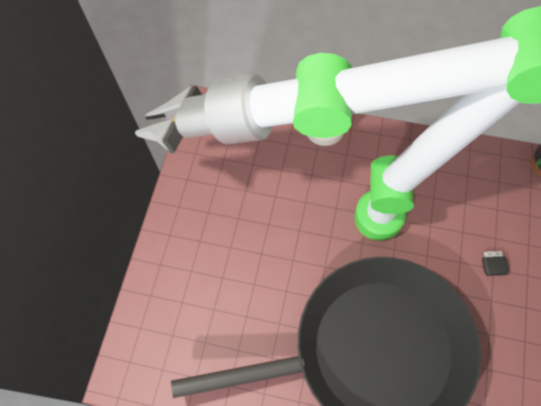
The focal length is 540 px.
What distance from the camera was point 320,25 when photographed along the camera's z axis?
7.205 feet

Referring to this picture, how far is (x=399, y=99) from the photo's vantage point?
0.497 m

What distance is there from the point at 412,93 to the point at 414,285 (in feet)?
1.208

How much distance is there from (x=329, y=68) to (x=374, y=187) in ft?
0.794

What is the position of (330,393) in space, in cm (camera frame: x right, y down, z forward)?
(8.1, 25.5, 72.6)

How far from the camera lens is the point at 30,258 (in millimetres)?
832

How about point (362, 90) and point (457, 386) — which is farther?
point (457, 386)

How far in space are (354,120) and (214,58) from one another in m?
1.361

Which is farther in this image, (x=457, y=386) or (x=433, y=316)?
(x=433, y=316)

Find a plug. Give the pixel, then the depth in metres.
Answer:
(494,264), 0.790 metres

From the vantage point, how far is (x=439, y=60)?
18.82 inches

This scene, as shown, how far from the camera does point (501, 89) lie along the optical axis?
1.616ft

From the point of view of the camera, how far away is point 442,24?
218.0 centimetres

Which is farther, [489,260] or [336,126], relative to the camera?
[489,260]

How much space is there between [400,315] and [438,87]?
39.2 centimetres

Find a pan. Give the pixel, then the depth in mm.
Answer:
(374,341), 758 mm

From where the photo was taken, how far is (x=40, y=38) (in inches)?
29.52

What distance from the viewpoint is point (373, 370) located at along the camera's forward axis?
2.436 ft

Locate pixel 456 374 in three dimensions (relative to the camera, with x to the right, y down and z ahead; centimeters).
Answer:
(24.8, 22.9, 72.7)
